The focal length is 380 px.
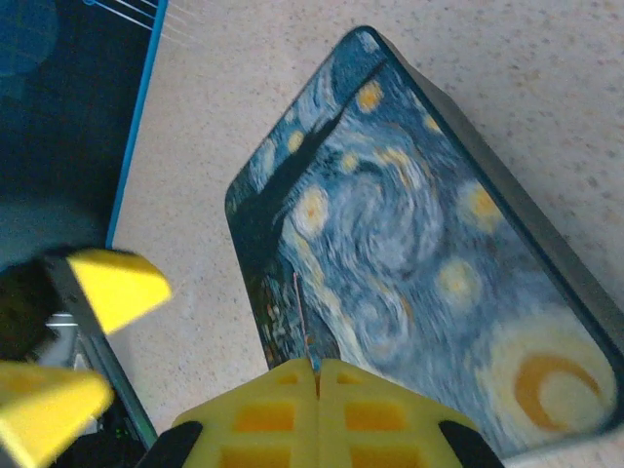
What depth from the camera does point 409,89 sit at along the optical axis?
0.143 metres

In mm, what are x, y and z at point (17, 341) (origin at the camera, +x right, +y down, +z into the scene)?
(-170, 59, 216)

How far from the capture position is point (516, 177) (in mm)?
183

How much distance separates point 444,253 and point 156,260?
43.5 cm

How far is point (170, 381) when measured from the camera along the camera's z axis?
1.366 feet

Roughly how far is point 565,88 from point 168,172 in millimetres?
441

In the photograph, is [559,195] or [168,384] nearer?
[559,195]

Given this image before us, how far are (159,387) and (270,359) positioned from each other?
31.8 cm

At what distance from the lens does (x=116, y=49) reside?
2.035 feet

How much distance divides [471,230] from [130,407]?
509mm

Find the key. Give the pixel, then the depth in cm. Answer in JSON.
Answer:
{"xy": [300, 317], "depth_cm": 16.9}

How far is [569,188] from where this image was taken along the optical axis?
0.166 m

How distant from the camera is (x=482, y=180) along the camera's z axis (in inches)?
4.69

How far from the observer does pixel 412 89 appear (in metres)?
0.142

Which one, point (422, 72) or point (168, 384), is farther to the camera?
point (168, 384)

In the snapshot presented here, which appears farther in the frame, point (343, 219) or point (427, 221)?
point (343, 219)

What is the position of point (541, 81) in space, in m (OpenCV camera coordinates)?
(0.109, -0.075, 0.180)

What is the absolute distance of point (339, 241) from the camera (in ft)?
0.520
